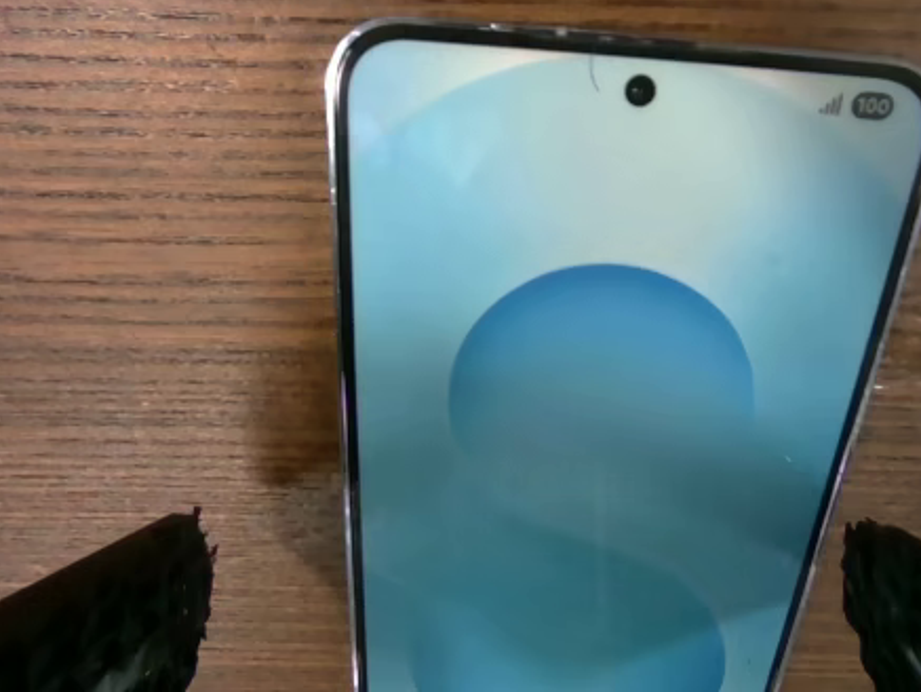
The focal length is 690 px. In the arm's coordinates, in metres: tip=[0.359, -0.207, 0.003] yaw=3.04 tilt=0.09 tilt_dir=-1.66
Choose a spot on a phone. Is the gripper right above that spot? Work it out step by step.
Phone: at (631, 203)
Where the gripper would land: (534, 533)
Error right in the image ≈ 0.011 m
Error up in the image ≈ 0.048 m
Image right, in the arm's axes = (cos(yaw), sin(yaw)) = (cos(3.04), sin(3.04)) = (-0.995, 0.101)
Image up, in the arm's axes = (-sin(yaw), cos(yaw)) = (-0.101, -0.995)
Move = error right × image right + error up × image up = 0.011 × (-0.995, 0.101) + 0.048 × (-0.101, -0.995) = (-0.016, -0.047) m
Goal = tip + move = (0.359, -0.207) + (-0.016, -0.047) = (0.343, -0.254) m
Distance to move = √((-0.016)² + (-0.047)²) = 0.050 m
Lined up (within 0.02 m)? 0.050 ≥ 0.02, so no
